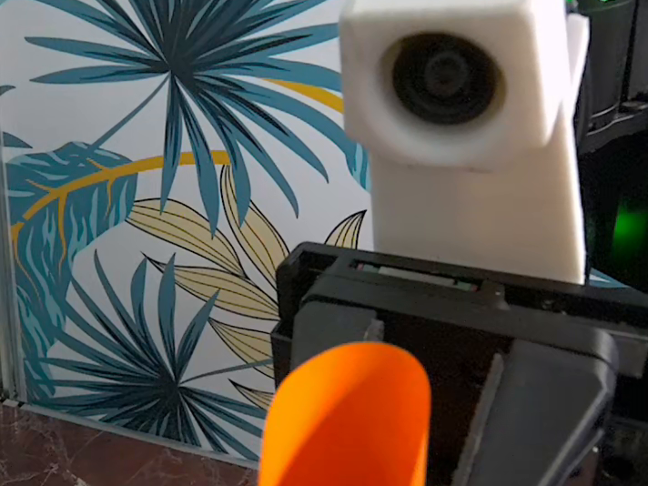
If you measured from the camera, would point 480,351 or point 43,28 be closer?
point 480,351
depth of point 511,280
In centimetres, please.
15.3
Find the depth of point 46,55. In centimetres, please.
72.7
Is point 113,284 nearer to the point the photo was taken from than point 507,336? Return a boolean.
False
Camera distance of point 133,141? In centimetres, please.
74.5
